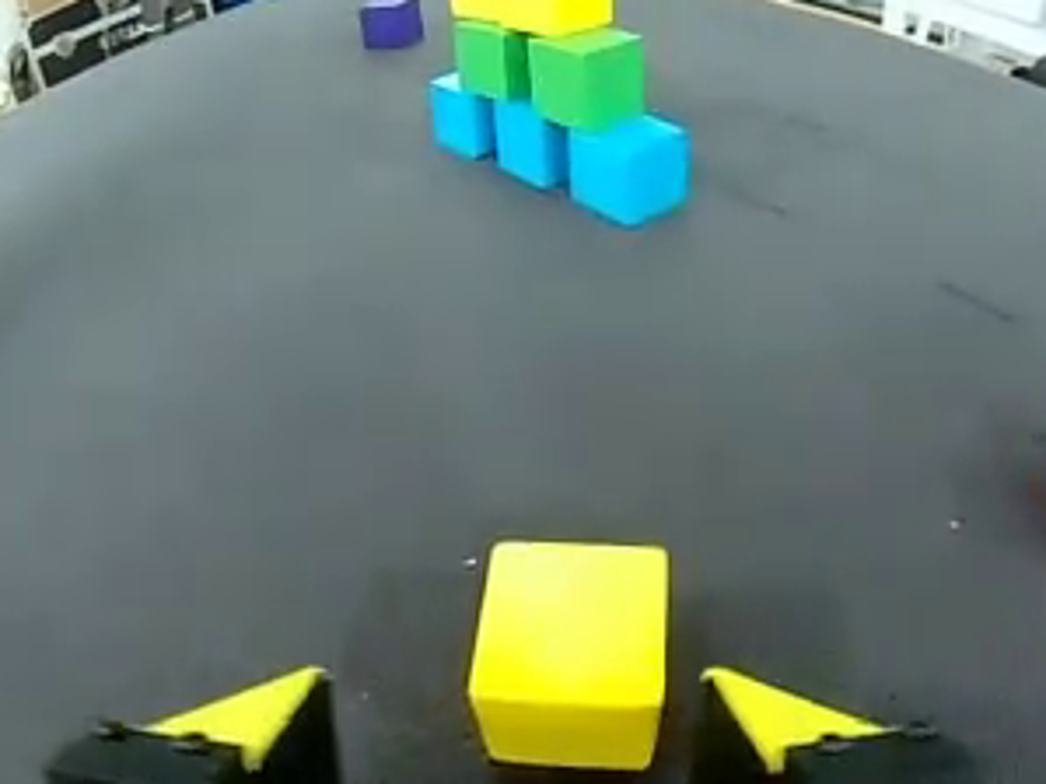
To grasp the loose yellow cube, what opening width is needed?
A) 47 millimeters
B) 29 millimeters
B)
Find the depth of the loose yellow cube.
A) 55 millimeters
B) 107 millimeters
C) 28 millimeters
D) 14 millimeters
B)
